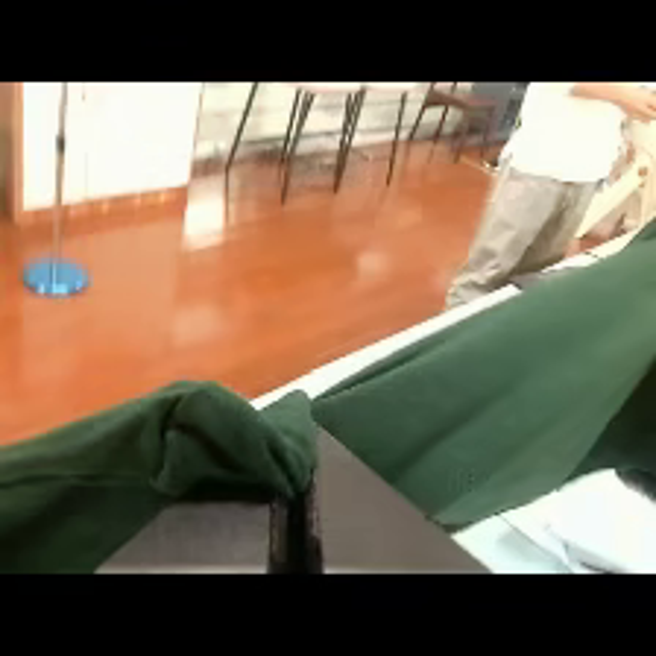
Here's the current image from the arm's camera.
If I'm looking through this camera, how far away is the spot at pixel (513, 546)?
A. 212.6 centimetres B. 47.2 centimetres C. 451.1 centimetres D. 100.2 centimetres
D

